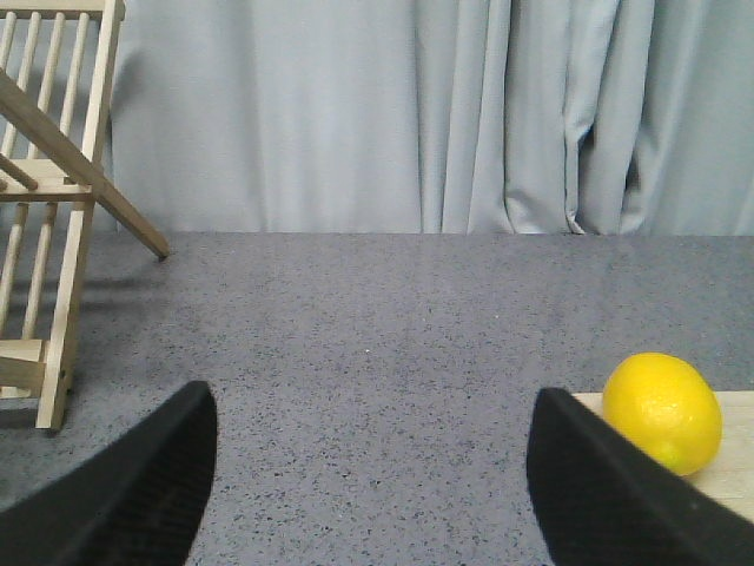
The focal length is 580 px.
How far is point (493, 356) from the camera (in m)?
0.506
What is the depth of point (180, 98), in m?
0.640
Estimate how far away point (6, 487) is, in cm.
37.3
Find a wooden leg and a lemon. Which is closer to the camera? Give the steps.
Wooden leg: at (61, 348), depth ≈ 42.1 cm
Lemon: at (661, 403), depth ≈ 34.6 cm
Compare the depths: 34.6 < 42.1
Closer to the camera: lemon
